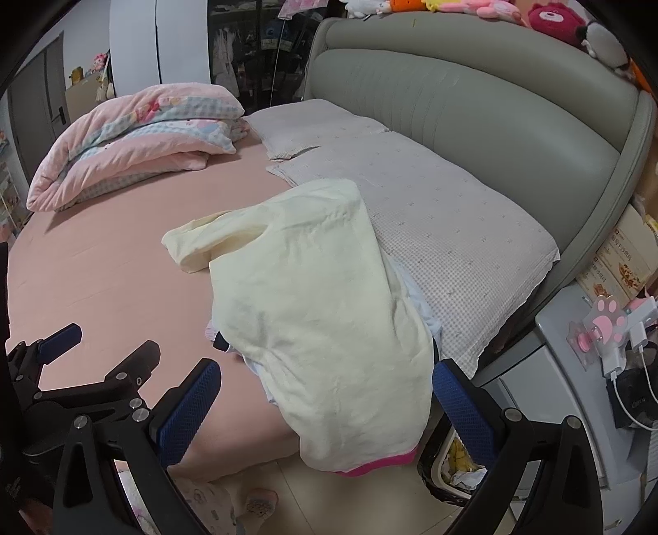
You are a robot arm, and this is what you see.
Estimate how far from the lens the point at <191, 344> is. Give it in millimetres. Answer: 322 mm
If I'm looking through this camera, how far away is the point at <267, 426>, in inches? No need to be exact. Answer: 10 in
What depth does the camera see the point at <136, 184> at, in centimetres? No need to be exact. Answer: 64 cm
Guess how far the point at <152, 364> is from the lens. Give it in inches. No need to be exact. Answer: 5 in
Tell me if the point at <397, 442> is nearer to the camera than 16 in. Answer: Yes
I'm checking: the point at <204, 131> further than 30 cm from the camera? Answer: Yes
